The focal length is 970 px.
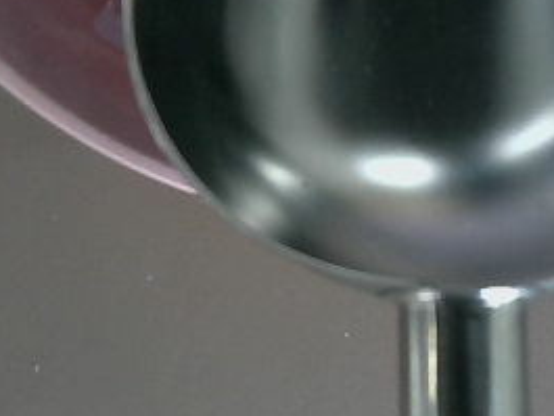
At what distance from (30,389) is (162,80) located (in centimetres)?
16.4

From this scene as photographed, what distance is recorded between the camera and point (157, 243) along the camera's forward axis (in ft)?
0.891

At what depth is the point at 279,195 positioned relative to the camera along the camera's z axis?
133 millimetres

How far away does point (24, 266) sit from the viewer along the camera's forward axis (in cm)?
27.4

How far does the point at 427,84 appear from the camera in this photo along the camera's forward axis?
130 mm

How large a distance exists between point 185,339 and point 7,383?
51 millimetres

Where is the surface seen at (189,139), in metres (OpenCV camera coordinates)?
(-0.012, -0.010, 0.138)

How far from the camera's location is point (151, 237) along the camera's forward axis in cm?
27.1

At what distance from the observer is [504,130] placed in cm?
12.8

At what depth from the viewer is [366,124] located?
0.131m

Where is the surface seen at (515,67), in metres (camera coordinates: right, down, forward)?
(0.032, -0.019, 0.129)

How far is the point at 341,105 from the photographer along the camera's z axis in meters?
0.132

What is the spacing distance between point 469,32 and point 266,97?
0.096 feet

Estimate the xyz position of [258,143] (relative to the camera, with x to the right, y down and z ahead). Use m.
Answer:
(-0.003, -0.009, 0.135)

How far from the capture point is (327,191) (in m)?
0.131

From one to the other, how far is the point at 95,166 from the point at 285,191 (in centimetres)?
14.5
